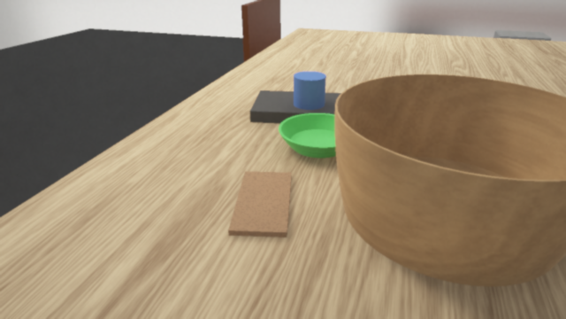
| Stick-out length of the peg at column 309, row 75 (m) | 0.03 meters |
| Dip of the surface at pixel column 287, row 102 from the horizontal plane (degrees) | 0° |
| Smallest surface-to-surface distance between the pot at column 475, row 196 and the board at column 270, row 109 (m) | 0.07 meters |
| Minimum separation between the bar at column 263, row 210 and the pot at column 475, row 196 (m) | 0.03 meters |
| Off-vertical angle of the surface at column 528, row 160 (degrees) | 11° |
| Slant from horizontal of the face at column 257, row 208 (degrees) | 0° |
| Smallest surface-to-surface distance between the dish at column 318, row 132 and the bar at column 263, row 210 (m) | 0.03 meters |
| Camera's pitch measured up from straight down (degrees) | 61° |
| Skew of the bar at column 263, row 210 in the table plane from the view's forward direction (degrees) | 3° |
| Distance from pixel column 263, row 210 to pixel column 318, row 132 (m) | 0.13 meters |
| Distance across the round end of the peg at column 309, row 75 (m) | 0.03 meters |
